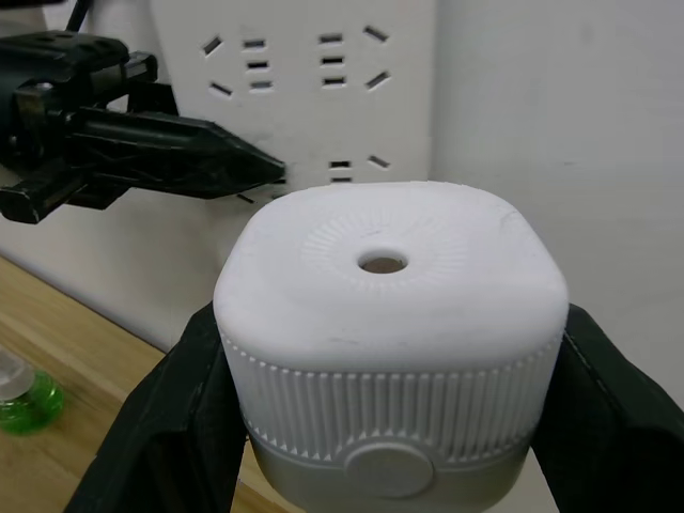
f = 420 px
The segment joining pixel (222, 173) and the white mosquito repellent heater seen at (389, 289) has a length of 12.3 cm.
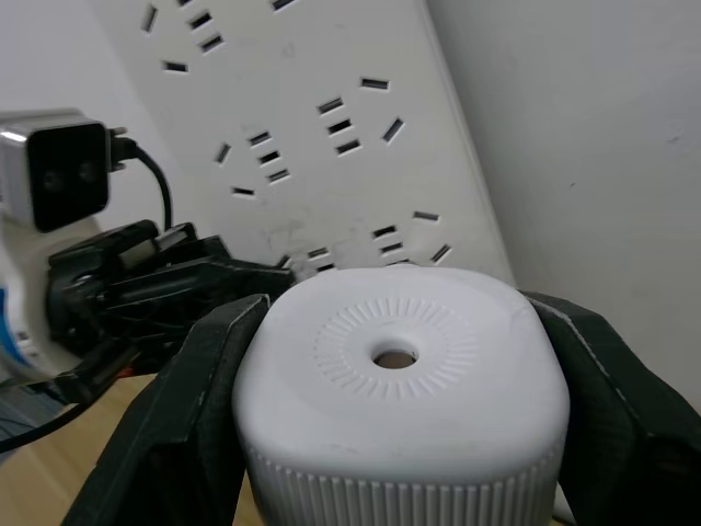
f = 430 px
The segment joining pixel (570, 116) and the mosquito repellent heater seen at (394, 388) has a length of 12.4 cm.
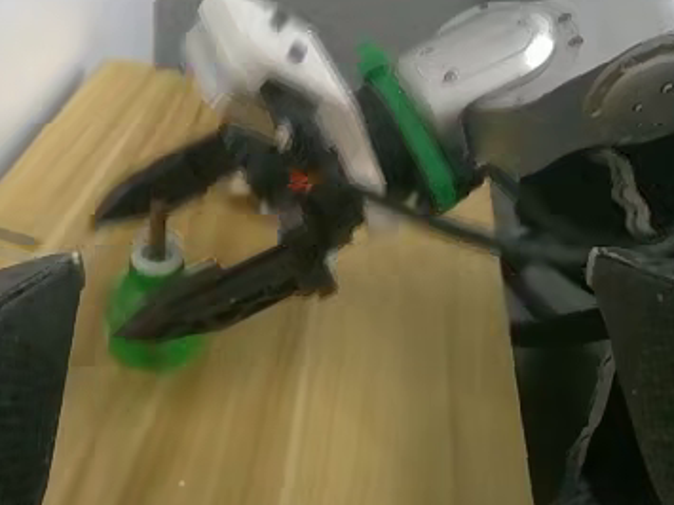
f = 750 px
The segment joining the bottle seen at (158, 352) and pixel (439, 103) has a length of 15.8 cm.
